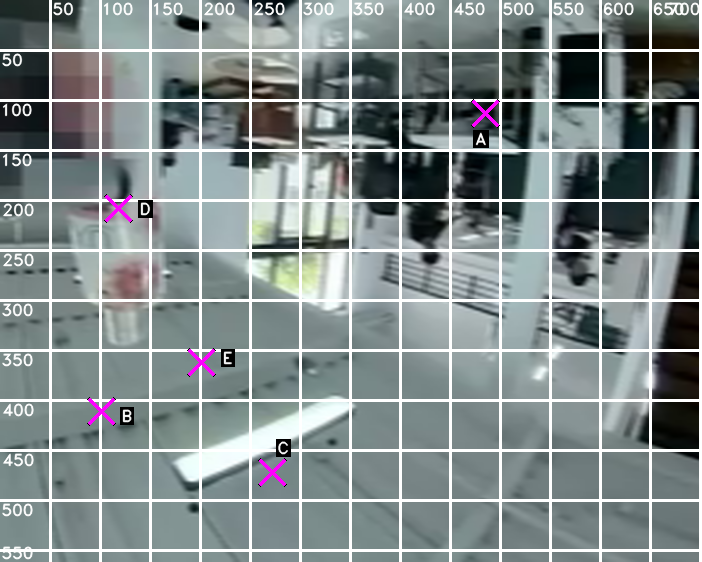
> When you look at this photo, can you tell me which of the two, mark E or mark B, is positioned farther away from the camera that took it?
Mark E
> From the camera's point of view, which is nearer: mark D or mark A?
Mark D
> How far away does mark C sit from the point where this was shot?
7.2 feet
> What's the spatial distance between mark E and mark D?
10.9 feet
